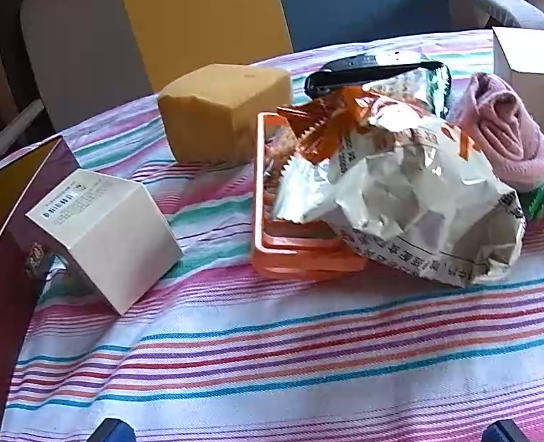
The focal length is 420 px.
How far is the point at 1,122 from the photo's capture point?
4.560 feet

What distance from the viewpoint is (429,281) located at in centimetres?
15.9

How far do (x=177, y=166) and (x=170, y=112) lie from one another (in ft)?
0.153

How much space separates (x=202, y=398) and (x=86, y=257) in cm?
8.6

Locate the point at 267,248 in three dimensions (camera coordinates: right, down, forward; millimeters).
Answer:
(-2, 11, 160)

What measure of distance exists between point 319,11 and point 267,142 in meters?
0.743

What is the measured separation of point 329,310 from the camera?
164 millimetres

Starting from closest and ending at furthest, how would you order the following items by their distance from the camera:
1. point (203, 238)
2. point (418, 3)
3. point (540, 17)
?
point (203, 238) < point (540, 17) < point (418, 3)

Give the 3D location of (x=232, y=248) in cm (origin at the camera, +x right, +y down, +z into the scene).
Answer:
(-2.0, 1.4, 21.2)

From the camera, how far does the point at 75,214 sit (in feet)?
0.653

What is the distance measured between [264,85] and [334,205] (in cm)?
17.7

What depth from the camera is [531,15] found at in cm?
44.7

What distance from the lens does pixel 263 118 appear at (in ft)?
0.821

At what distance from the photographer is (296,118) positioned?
0.567 ft

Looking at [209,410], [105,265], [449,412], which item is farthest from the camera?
[105,265]

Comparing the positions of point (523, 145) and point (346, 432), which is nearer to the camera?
point (346, 432)

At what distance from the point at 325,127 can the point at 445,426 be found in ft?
0.377

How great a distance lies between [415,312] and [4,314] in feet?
0.730

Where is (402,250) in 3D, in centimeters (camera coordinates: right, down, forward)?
(4.6, 1.0, 14.1)

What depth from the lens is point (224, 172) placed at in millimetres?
282

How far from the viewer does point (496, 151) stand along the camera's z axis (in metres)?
0.148

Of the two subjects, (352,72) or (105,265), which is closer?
(105,265)

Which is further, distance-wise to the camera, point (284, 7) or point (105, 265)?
point (284, 7)
